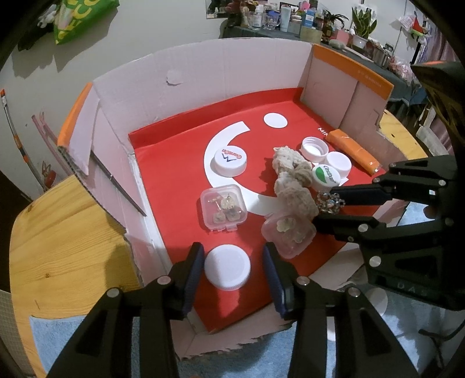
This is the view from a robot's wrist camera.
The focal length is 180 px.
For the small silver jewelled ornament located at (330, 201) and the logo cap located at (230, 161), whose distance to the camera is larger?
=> logo cap
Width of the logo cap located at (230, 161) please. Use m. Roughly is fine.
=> 0.03
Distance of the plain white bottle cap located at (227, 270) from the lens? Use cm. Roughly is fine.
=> 11
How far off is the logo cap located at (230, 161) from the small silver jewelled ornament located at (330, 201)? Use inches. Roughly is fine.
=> 4
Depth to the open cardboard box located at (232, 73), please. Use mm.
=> 163
